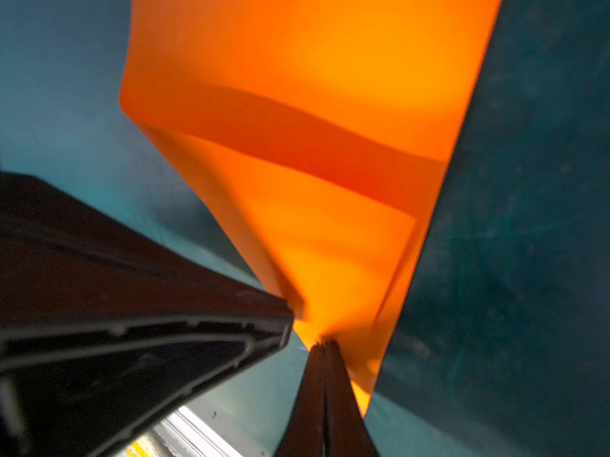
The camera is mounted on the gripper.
What depth would a depth sensor at the camera report for the spot at (263, 228)? 0.090 metres
What distance is the spot at (530, 318) from the camera at? 0.061 metres
Quick one: depth of the spot at (256, 22)? 0.060 metres
Distance of the spot at (241, 171) from the lens? 0.083 metres
Between the spot at (300, 57) and the spot at (236, 226), which is further from where the shot was taken? the spot at (236, 226)
